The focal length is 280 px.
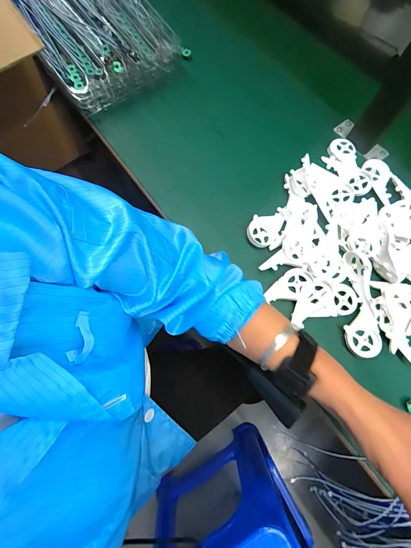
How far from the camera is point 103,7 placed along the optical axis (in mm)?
424

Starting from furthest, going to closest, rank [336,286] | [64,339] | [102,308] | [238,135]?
[238,135] → [336,286] → [102,308] → [64,339]

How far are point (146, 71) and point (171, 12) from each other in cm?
37.2

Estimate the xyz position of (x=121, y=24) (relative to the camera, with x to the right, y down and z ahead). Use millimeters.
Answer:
(-142, -421, 434)

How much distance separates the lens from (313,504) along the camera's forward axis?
1128mm

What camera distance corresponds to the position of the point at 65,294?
0.742 feet

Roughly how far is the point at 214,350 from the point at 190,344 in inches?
2.21

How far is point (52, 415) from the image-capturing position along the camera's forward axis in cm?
20.5

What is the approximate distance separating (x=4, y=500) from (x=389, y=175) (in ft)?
1.906

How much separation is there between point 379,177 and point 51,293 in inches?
20.03

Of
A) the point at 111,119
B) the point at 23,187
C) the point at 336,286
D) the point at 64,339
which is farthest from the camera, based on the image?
the point at 111,119

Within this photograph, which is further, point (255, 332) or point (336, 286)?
point (336, 286)

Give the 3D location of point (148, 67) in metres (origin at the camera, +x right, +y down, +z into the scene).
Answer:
(-0.097, -0.356, 0.449)

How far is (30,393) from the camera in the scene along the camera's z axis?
18.9 centimetres

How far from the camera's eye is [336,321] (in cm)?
41.3

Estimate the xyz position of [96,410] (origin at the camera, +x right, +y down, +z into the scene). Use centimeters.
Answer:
(-8.0, 9.7, 22.4)

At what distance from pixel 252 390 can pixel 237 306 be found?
0.393 meters

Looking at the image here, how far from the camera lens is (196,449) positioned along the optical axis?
110.8 cm

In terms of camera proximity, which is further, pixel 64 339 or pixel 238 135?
pixel 238 135

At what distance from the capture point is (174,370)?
0.662 meters

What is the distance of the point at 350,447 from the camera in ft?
1.281

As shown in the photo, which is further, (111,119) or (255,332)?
(111,119)

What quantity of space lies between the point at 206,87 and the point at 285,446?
116.5 centimetres
